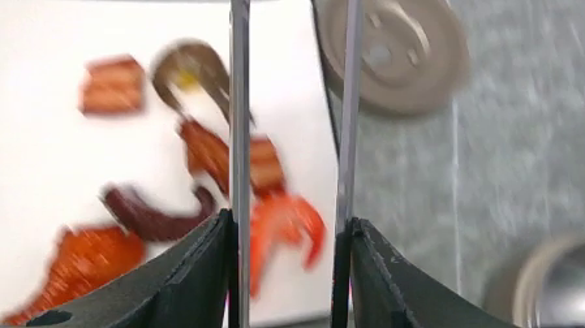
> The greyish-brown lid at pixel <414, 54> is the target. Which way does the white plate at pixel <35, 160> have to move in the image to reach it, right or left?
Right
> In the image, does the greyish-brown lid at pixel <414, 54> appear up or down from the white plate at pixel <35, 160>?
Up
